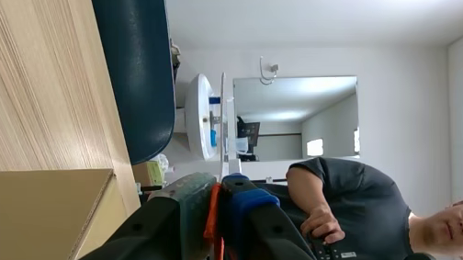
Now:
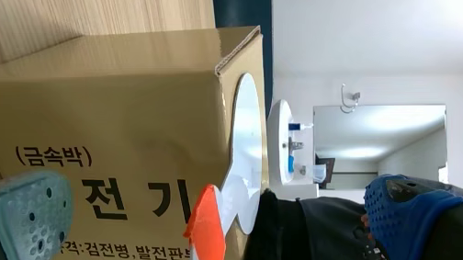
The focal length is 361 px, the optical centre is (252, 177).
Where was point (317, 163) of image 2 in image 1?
[240, 133]
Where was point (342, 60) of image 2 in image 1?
[258, 32]
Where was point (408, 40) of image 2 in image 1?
[320, 14]
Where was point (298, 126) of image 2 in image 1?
[218, 99]
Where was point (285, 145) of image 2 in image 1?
[206, 120]
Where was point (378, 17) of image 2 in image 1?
out of view
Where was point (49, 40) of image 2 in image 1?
out of view
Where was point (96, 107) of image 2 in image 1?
out of view
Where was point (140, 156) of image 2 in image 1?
out of view
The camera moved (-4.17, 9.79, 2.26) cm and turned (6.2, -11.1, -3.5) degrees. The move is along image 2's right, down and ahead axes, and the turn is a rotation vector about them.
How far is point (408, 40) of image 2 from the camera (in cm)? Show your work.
In image 1: (320, 14)
Lens distortion: small
With the camera's turn undone = (320, 14) rotated by (-6.2, 11.1, 3.5) degrees = (401, 58)
Parallax in y = 58 - 40 = 18 px
Pixels from centre = 58 - 177 = -119 px
Depth = (focal length * move down - pixels from centre * move ahead) / parallax = (361 * 9.79 - (-119) * 2.26) / 18 = (3534.19 - (-268.94)) / 18 = 3803.13 / 18 = 211.3 cm
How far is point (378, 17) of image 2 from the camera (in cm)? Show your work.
In image 1: out of view, so can't triangulate
Estimated depth ≈ 194.1 cm
